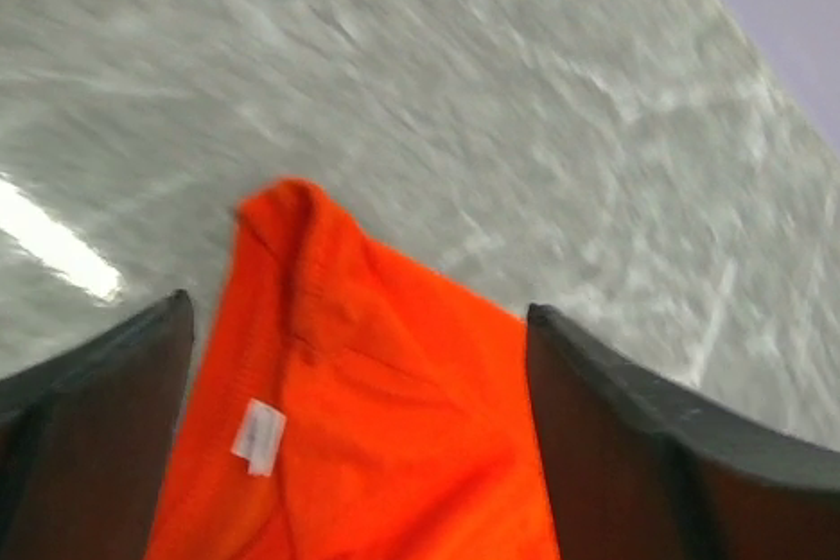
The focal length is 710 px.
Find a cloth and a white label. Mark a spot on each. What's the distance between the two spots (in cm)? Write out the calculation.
Cloth: at (397, 537), depth: about 34.3 cm
White label: at (262, 429), depth: about 31.9 cm
Gap in the image plane: about 8.6 cm
Depth gap = 34.3 - 31.9 = 2.4 cm
Distance = sqrt(gap in the image plane^2 + depth gap^2) = sqrt(8.6^2 + 2.4^2) = 8.9 cm
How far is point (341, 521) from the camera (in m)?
0.33
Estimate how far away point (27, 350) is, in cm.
28.3
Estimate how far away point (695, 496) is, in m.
0.07
